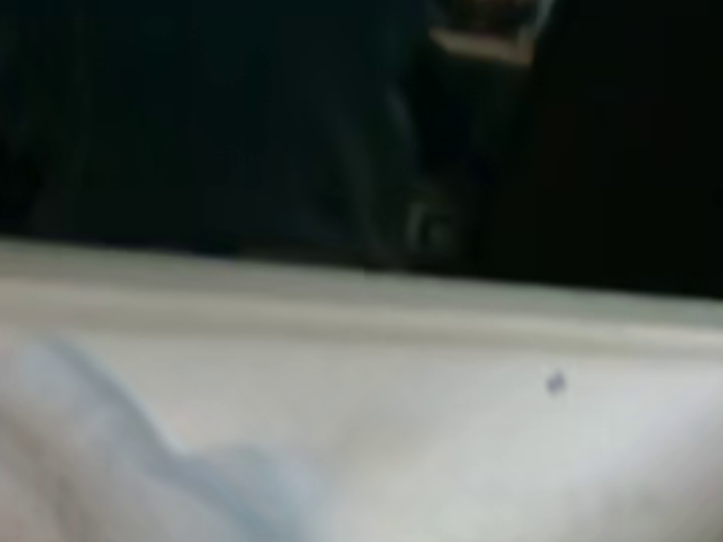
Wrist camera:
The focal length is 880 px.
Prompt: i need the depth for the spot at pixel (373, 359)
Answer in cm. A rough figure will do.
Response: 66 cm

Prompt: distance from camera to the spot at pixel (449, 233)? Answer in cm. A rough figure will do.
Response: 70 cm

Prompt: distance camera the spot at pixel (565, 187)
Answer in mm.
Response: 720 mm

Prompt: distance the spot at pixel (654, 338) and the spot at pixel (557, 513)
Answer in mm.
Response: 207 mm

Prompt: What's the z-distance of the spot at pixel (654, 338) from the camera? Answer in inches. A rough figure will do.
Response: 30 in

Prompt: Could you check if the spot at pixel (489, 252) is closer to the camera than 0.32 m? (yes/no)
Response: no

